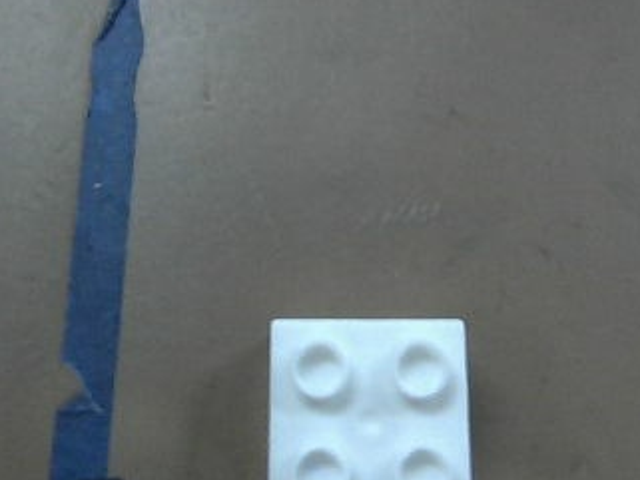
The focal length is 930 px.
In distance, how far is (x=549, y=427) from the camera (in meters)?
0.168

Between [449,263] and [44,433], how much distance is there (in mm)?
79

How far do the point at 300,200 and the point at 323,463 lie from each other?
51 millimetres

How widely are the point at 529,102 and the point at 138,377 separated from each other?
9.0 centimetres

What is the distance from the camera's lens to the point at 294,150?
0.581 ft

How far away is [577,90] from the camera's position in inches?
7.08

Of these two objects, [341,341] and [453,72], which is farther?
[453,72]

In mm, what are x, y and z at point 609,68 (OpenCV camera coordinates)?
(57, -34, 181)

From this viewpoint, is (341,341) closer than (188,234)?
Yes

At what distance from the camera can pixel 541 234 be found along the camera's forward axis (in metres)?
0.174

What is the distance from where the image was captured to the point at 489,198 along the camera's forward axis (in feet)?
0.576

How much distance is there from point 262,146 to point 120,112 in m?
0.028

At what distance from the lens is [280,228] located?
0.572ft

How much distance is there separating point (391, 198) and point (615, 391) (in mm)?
53

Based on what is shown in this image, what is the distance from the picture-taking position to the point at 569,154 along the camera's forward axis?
6.98 inches

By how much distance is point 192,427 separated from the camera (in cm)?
16.8

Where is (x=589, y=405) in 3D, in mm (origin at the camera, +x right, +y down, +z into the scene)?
(48, 30, 169)

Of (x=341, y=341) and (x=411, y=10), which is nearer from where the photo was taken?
(x=341, y=341)

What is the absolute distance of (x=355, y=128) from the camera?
17.8 cm

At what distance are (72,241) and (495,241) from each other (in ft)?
0.259

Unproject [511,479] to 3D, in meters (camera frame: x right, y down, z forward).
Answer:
(0.034, 0.042, 0.166)
